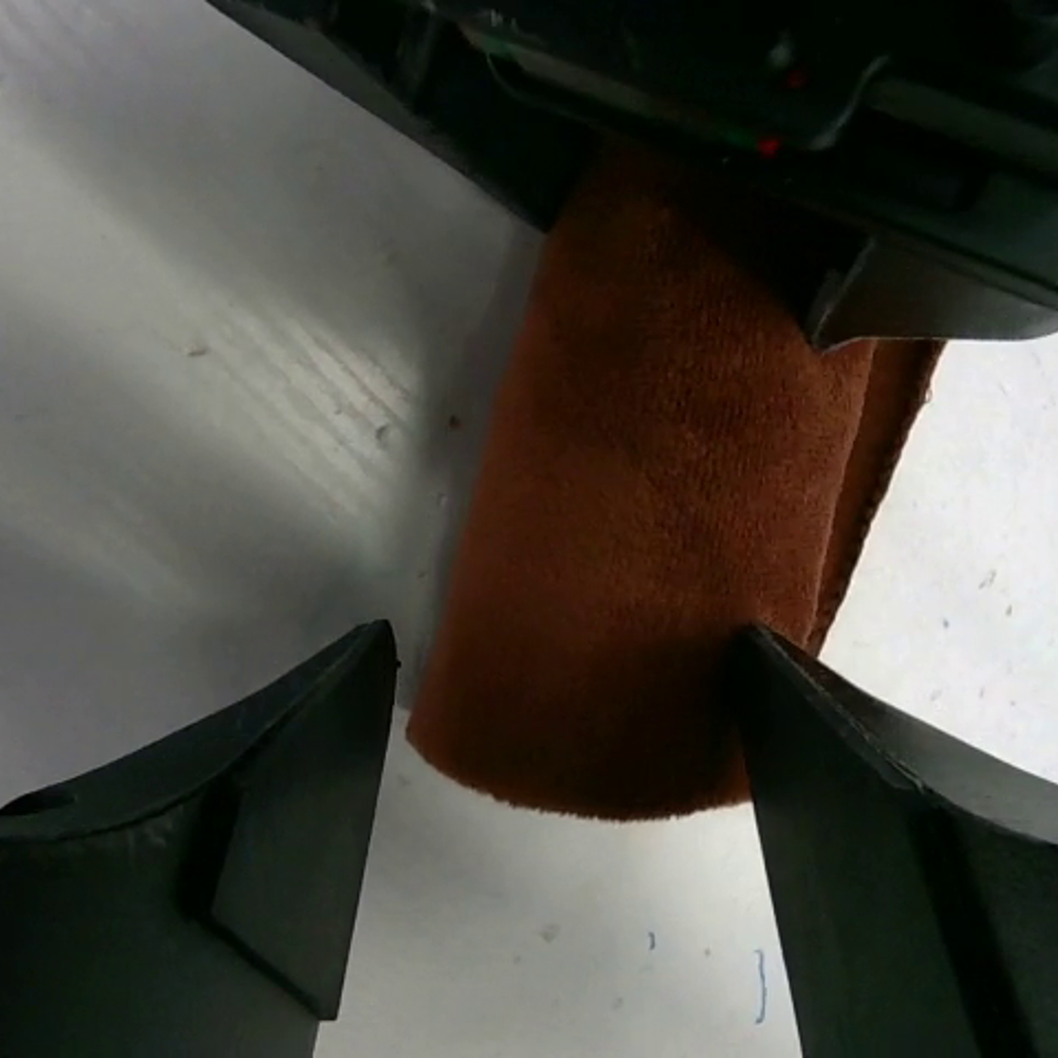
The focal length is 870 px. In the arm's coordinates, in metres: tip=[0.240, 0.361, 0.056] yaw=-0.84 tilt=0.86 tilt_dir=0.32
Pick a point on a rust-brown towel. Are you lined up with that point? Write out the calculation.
Rust-brown towel: at (688, 468)
Where the gripper would land if it went straight down: (562, 647)
Gap right in the image ≈ 0.013 m
Gap up in the image ≈ 0.031 m
Image right, in the arm's axes = (cos(yaw), sin(yaw)) = (cos(-0.84), sin(-0.84)) = (0.667, -0.745)
Image up, in the arm's axes = (-sin(yaw), cos(yaw)) = (0.745, 0.667)
Move = gap right × image right + gap up × image up = 0.013 × (0.667, -0.745) + 0.031 × (0.745, 0.667) = (0.032, 0.011) m
Goal = tip + move = (0.240, 0.361) + (0.032, 0.011) = (0.272, 0.372) m
Distance to move = √(0.032² + 0.011²) = 0.034 m
Lined up (within 0.02 m)? 0.034 ≥ 0.02, so no
